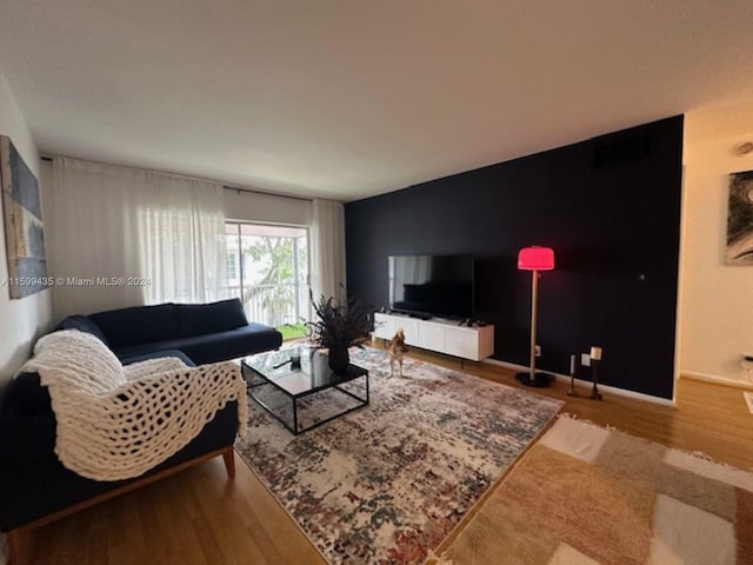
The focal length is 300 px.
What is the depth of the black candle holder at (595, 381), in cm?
277.0
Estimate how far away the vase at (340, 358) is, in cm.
265.8
